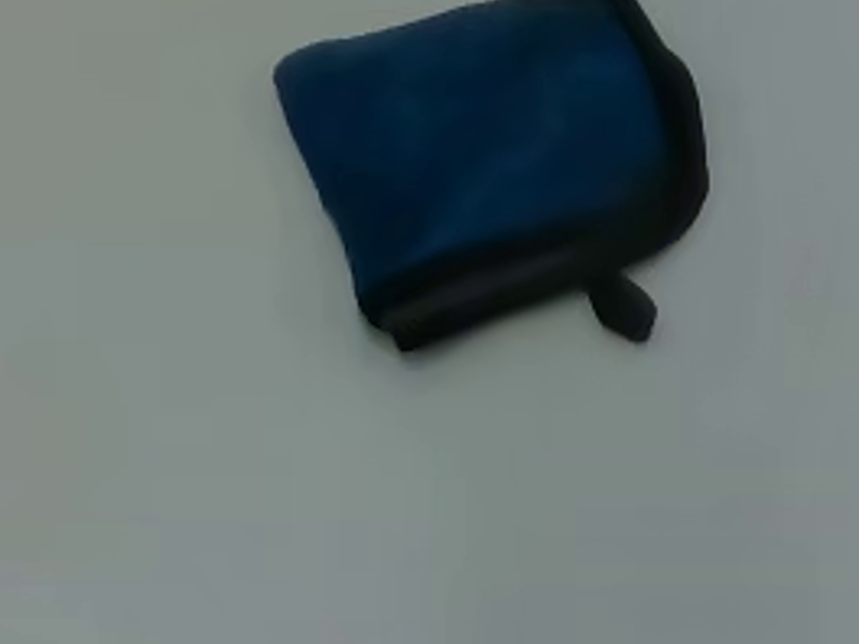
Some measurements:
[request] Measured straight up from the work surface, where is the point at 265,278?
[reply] Approximately 0.0 centimeters.
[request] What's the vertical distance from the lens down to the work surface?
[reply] Approximately 46.5 centimeters.
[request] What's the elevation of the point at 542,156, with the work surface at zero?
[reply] Approximately 1.8 centimeters.
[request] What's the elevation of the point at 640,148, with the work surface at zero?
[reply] Approximately 1.5 centimeters.
